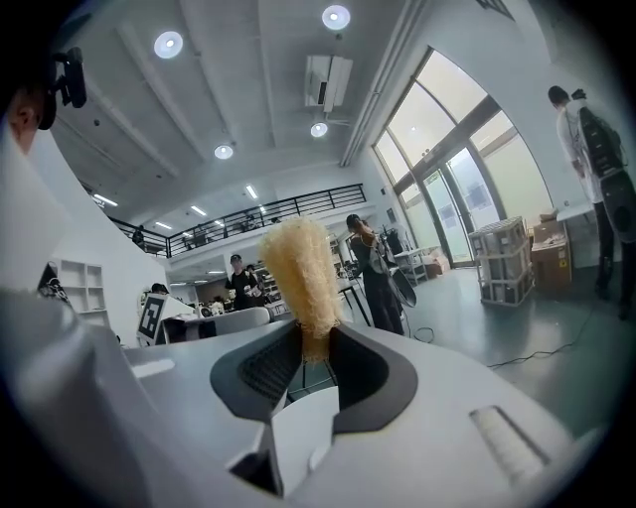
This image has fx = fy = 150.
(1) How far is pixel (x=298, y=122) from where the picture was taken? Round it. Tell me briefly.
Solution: Somewhere near 3.9 m.
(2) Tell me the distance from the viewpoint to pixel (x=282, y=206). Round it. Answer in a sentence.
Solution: That's 4.9 m.
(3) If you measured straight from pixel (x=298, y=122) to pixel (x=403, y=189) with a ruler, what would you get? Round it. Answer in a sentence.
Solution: I get 3.9 m.
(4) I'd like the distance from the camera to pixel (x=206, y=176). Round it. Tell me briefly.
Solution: Around 4.3 m.
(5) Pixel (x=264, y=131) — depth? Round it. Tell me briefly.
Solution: Maybe 4.0 m.
